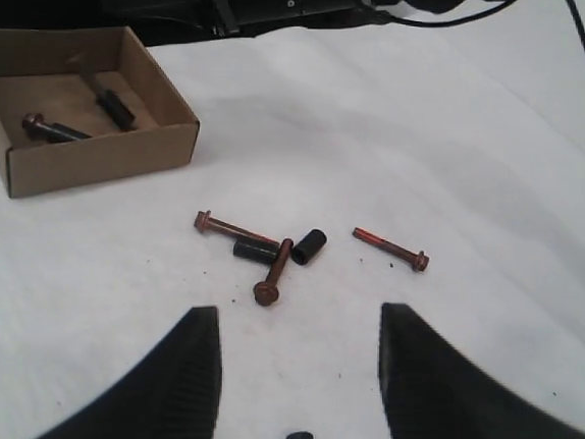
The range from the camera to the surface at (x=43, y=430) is 28.6 centimeters.
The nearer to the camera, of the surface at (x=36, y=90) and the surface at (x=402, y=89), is the surface at (x=36, y=90).
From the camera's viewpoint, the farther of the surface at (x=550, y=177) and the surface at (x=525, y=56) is the surface at (x=525, y=56).
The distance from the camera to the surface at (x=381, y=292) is 43.8 centimeters.
